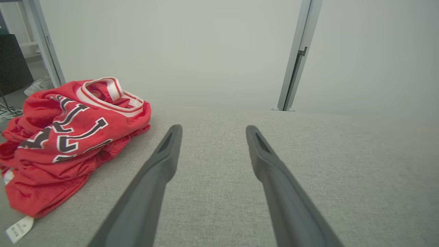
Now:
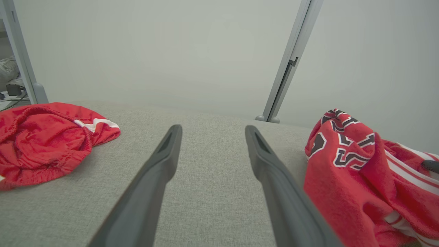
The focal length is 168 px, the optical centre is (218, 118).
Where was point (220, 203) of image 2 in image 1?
[240, 173]
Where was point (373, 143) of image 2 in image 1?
moved
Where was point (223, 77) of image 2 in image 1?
[236, 73]
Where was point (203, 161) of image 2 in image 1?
[223, 143]
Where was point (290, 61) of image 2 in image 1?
[299, 51]
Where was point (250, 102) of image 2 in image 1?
[264, 95]
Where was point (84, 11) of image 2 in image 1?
[108, 28]
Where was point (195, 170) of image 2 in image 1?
[217, 150]
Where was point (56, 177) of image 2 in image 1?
[106, 160]
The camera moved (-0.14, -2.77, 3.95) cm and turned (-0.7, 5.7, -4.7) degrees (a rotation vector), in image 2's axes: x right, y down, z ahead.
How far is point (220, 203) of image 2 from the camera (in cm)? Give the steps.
In image 1: (240, 173)
Lens distortion: small
Without the rotation = (240, 173) rotated by (0.7, -5.7, 4.7) degrees = (219, 171)
Parallax in y = 171 - 203 = -32 px
Pixels from centre = 171 - 118 = 53 px
Depth = (focal length · move down - pixels from centre · move ahead) / parallax = (168 · (-2.77) - 53 · 3.95) / (-32) = (-465.36 - 209.35) / (-32) = -674.71 / (-32) = 21.1 cm
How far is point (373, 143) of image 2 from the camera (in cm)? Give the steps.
In image 1: it moved, so can't triangulate
Depth by eye ≈ 20.5 cm
